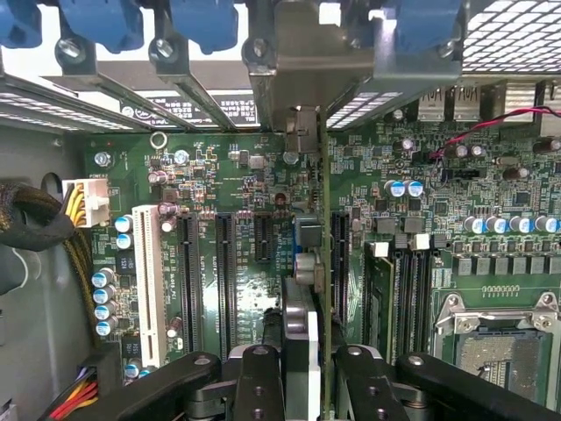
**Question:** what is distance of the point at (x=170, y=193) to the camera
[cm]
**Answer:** 18.5 centimeters

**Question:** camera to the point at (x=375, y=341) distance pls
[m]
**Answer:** 0.186 meters

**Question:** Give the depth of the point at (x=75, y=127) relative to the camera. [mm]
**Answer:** 154 millimeters

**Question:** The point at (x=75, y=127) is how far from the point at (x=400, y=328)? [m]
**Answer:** 0.196 meters

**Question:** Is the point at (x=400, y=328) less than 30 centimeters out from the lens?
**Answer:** yes

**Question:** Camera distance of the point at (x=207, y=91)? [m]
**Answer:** 0.097 meters

